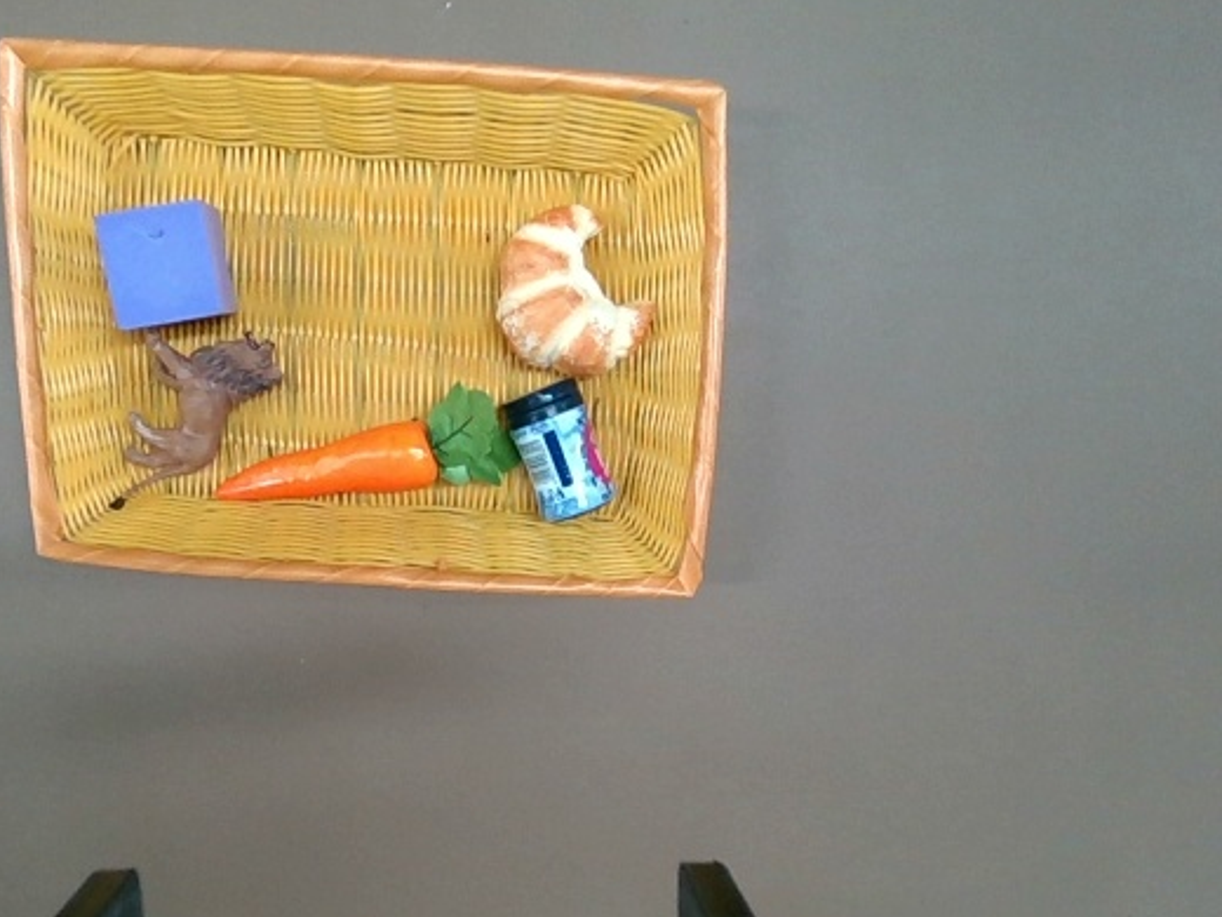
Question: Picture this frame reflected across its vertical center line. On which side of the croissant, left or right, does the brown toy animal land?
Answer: Right.

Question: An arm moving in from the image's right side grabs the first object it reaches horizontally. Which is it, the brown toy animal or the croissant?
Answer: The croissant.

